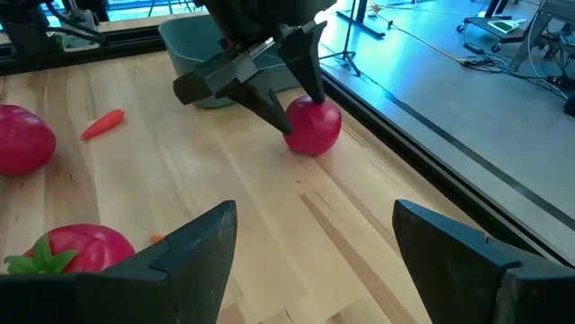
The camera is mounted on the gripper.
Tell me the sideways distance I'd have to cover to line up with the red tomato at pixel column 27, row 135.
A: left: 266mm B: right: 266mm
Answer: A
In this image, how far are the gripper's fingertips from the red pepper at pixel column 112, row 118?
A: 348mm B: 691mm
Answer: A
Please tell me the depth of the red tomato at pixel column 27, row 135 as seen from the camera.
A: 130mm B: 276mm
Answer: B
